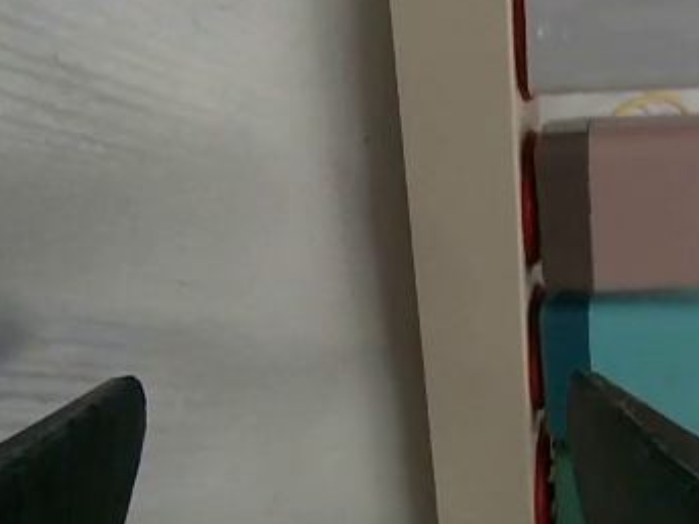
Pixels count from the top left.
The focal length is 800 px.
Query: Keeping the teal charger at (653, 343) still, would the gripper need to go left to be in line with it? Yes or no?
Result: No
Query: Would the gripper fingertips overshoot the teal charger given a forward move of 3.2 in? Yes or no?
Result: Yes
